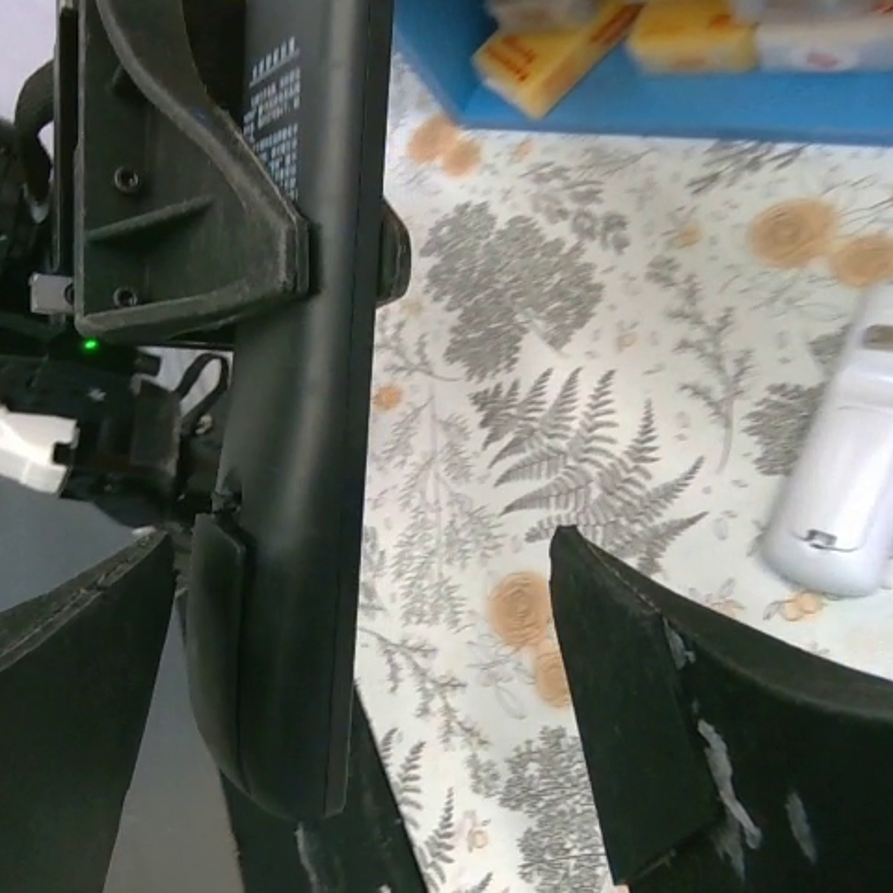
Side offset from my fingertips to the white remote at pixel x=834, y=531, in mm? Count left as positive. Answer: -191
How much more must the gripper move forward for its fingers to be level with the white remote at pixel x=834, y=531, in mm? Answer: 86
